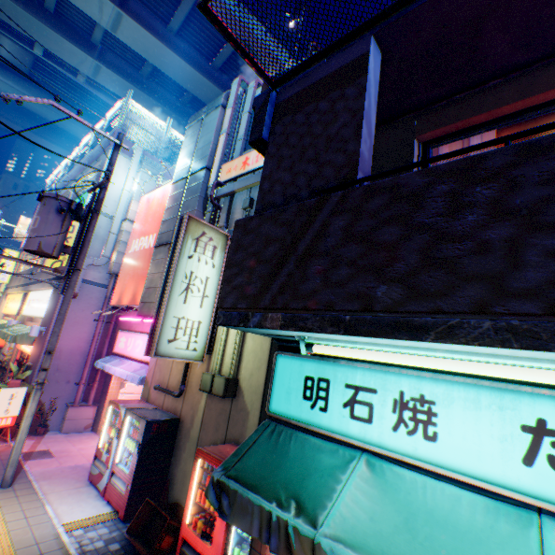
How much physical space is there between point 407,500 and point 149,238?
11678 mm

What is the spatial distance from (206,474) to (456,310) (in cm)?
564

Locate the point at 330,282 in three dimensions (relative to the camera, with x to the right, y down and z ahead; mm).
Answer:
(422, 41, 2387)

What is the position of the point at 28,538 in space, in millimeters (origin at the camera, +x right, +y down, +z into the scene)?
(-4642, 4869, 5528)

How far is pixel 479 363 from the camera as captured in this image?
6.53ft

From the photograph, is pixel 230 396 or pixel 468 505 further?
pixel 230 396

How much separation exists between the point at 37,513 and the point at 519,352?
9156mm

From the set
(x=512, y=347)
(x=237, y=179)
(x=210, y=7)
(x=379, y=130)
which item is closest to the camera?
(x=512, y=347)

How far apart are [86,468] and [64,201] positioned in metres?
7.61

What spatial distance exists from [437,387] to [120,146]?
10625 mm

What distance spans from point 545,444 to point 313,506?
1803mm

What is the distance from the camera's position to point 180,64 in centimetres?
2170

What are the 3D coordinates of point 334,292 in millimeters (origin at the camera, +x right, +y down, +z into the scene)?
(448, 121, 2329)

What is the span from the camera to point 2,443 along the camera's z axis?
943 centimetres

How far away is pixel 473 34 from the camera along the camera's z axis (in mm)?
2960

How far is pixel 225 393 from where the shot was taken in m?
6.46

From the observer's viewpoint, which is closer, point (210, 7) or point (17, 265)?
point (210, 7)

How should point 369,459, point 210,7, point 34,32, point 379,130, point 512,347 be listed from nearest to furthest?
point 512,347 → point 369,459 → point 210,7 → point 379,130 → point 34,32

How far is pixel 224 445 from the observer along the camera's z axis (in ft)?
19.7

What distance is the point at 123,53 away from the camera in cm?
2331

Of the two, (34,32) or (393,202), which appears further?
(34,32)

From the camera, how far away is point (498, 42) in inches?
118

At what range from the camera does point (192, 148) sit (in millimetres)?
10993
